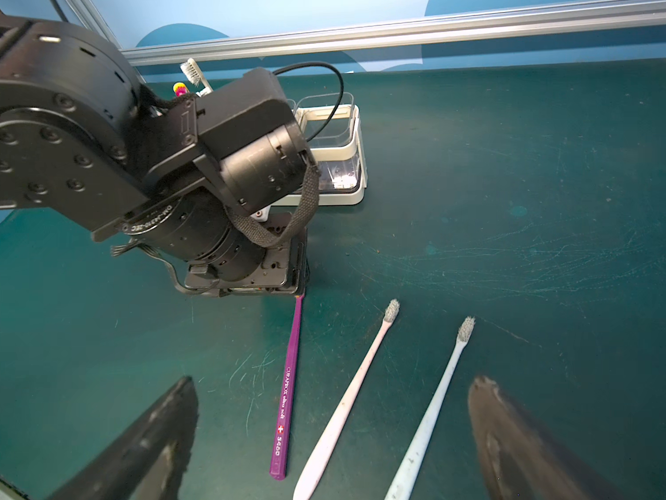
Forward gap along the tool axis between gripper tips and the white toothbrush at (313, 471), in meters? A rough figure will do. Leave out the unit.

0.08

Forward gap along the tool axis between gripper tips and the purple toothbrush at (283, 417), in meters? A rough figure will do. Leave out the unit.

0.12

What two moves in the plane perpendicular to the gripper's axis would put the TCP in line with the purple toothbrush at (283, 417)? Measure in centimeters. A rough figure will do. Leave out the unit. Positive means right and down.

-4, 19

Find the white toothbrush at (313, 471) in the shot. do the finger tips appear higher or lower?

higher

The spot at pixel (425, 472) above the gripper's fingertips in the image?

no

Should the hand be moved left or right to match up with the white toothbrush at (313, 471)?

left

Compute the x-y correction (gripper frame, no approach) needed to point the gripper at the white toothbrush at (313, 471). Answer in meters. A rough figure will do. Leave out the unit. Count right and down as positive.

-0.01, 0.20

